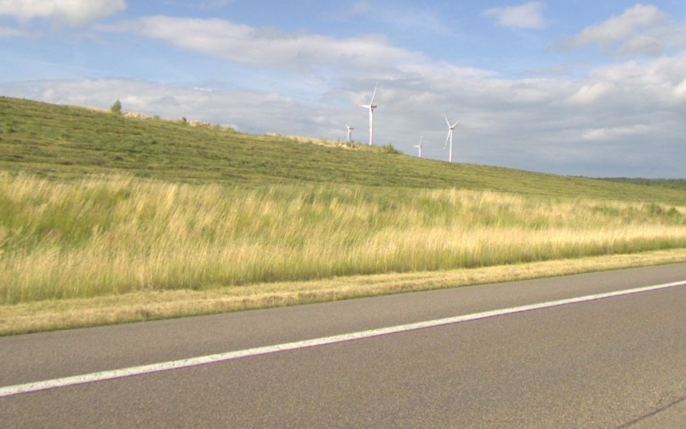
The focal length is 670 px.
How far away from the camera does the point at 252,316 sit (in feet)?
32.4

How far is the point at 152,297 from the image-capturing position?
1170 centimetres

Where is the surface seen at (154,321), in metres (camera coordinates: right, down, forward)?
(-2.65, 1.45, 9.19)

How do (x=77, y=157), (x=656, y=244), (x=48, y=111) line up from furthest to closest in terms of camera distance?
(x=48, y=111)
(x=77, y=157)
(x=656, y=244)

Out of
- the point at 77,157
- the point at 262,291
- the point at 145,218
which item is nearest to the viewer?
the point at 262,291

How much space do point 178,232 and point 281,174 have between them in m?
29.4

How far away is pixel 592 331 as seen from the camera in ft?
28.9

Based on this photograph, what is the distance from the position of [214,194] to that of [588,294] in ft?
69.5

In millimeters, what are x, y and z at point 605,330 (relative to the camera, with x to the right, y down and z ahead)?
(3303, 1416, 8819)

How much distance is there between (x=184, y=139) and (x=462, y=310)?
177ft

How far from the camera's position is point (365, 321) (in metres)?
9.43

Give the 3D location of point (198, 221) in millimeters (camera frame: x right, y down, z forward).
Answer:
(-5228, 244, 23740)

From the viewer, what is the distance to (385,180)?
59.1 m

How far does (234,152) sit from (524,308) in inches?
1888

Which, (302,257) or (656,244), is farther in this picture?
(656,244)

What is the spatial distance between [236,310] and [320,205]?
67.4ft

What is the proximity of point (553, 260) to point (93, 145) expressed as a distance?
103 feet

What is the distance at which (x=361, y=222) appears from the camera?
29330mm

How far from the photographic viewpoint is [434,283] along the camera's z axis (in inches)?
576

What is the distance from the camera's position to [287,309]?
10639mm

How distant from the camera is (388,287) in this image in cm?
1376

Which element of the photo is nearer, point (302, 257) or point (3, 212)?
point (302, 257)

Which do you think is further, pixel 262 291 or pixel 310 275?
pixel 310 275
